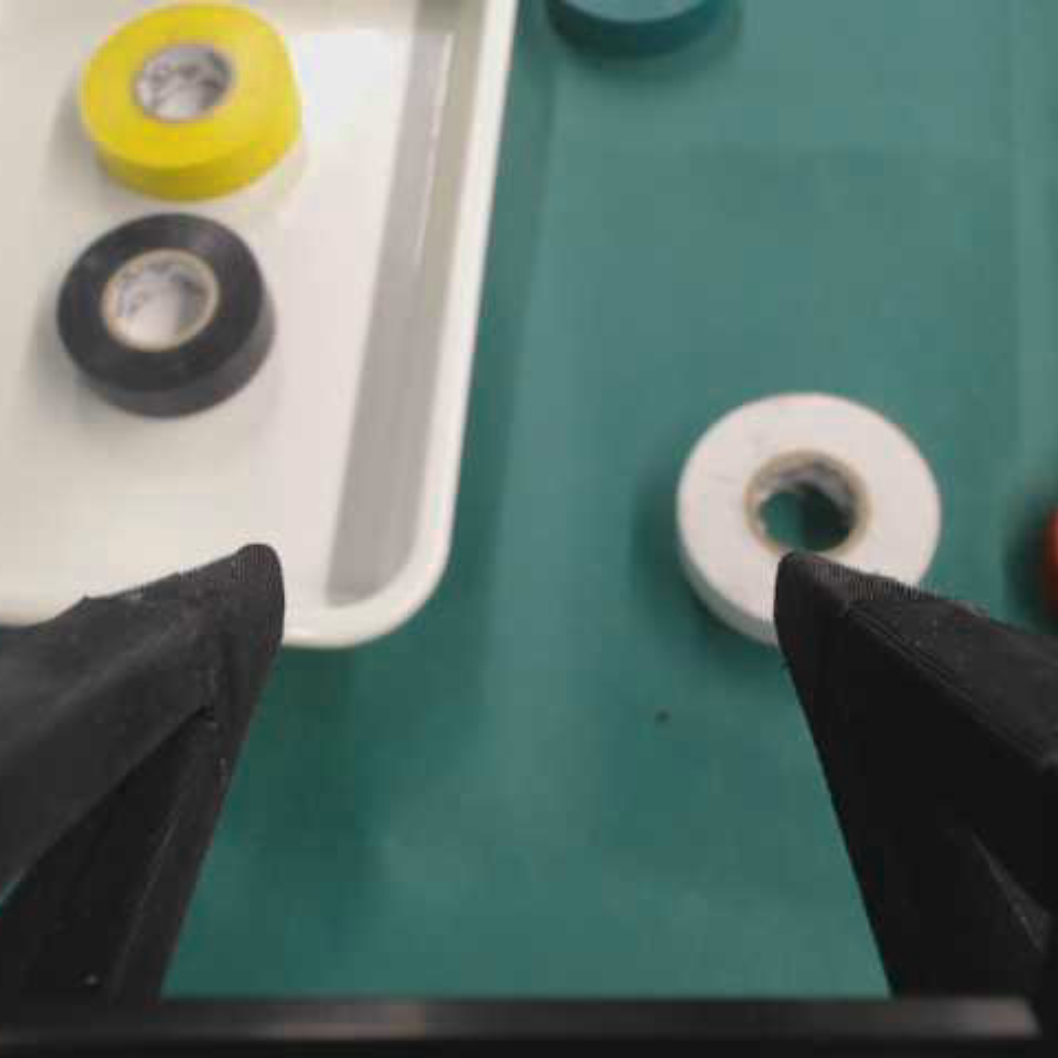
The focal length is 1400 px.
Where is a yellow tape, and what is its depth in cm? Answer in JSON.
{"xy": [190, 104], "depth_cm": 51.1}
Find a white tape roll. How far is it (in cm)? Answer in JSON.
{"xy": [783, 441], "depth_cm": 43.1}
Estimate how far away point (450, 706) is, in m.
0.42
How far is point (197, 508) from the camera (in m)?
0.45
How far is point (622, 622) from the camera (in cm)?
42.9
